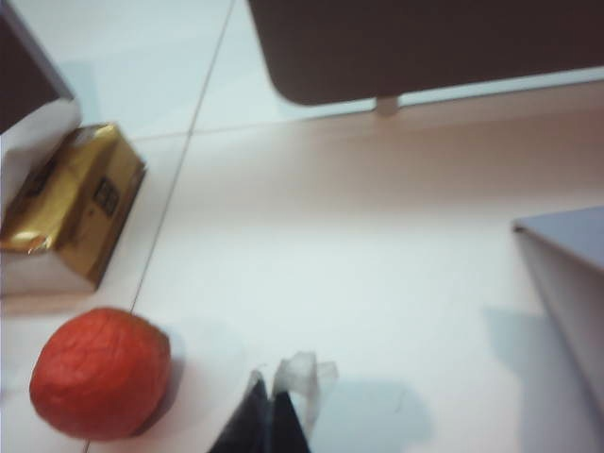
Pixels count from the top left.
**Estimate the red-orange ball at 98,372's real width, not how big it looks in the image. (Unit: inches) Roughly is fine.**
Probably around 3 in.

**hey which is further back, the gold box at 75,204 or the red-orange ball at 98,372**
The gold box, I'd say.

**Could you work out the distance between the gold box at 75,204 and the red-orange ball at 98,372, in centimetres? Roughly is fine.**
15 cm or so.

